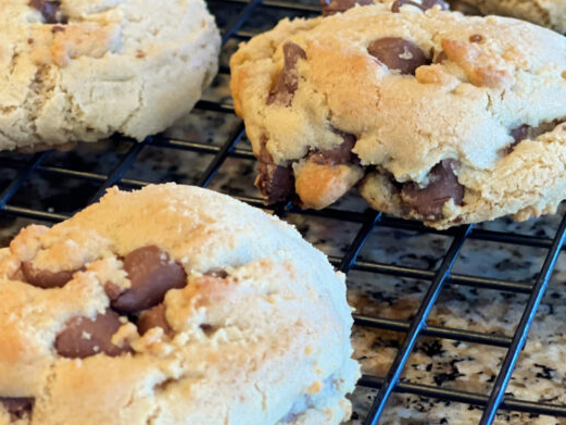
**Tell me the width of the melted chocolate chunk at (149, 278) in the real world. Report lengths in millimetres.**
12 mm.

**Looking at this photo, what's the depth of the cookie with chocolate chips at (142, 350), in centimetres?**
30 cm.

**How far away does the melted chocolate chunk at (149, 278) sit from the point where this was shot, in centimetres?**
31 cm.

